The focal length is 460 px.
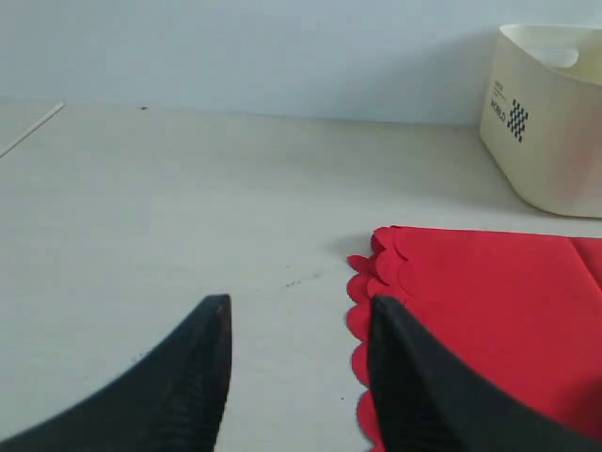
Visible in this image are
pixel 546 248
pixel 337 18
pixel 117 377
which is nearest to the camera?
pixel 117 377

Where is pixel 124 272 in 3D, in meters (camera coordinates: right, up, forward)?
(-0.112, -0.043, 0.298)

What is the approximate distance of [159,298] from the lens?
27.9 centimetres

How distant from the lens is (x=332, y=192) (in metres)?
0.386

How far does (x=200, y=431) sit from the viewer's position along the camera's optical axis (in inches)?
3.47

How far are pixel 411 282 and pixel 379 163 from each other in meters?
0.168

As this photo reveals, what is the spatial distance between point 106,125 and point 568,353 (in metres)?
0.447

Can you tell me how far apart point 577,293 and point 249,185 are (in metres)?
0.247

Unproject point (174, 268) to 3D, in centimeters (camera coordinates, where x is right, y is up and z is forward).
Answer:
(-8.1, -4.1, 30.1)

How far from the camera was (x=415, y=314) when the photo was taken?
0.266m

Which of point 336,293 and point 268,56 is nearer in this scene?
point 336,293

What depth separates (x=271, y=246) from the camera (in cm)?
32.3

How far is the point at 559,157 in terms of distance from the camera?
33.6 cm

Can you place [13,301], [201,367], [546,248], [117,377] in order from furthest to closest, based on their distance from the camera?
1. [546,248]
2. [13,301]
3. [117,377]
4. [201,367]

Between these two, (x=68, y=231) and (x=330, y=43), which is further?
(x=330, y=43)

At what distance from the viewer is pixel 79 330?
257mm

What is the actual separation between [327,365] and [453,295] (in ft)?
0.301

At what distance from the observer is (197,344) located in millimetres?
89

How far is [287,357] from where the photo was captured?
0.803ft

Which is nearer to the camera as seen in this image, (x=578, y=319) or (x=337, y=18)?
(x=578, y=319)

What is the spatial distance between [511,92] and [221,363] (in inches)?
14.24

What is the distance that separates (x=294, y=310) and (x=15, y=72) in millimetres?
449

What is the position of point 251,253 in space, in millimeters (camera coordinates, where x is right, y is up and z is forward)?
(-33, -33, 316)
